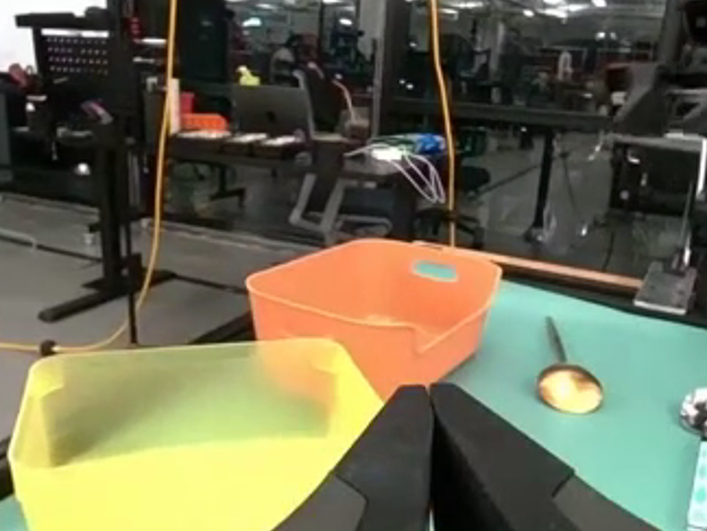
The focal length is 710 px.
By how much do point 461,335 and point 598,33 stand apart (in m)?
3.341

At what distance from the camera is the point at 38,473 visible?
0.311 m

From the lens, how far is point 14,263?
3465 mm

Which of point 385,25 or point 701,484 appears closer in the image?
point 701,484

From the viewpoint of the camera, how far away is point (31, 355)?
2.487 metres

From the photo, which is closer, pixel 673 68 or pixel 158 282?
pixel 673 68

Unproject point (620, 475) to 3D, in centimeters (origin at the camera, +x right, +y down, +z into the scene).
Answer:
(16.9, 13.3, 44.1)

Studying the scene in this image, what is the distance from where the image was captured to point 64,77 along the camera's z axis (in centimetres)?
242.4

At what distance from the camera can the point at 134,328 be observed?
2539mm

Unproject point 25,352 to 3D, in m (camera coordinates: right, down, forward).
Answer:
(-1.170, 0.312, 2.506)

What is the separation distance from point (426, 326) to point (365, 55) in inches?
126.12

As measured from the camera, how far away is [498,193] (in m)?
3.824

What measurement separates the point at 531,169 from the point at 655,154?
259.0 cm

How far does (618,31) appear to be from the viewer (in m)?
3.443

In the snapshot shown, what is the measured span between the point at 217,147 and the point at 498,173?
1.927 metres

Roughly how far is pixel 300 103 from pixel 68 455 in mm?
2192

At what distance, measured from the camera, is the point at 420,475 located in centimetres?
7.3

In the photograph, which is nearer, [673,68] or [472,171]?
[673,68]

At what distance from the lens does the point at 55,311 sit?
2851 mm

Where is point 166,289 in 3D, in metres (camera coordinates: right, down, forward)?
(-0.849, 0.111, 3.221)

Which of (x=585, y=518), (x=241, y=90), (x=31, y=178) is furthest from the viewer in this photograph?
(x=31, y=178)

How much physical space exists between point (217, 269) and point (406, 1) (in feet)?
5.420

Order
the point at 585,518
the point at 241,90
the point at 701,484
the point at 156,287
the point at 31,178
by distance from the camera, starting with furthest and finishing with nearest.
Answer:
the point at 31,178
the point at 156,287
the point at 241,90
the point at 701,484
the point at 585,518
